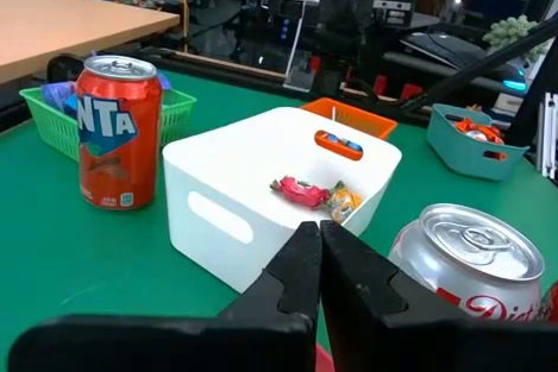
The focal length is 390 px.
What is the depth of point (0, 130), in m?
0.42
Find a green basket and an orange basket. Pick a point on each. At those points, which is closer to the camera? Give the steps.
Green basket: pixel (55, 125), depth ≈ 38.3 cm
Orange basket: pixel (353, 117), depth ≈ 54.9 cm
Depths: 38.3 < 54.9
Closer: green basket
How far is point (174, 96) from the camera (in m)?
0.47
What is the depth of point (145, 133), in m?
0.31
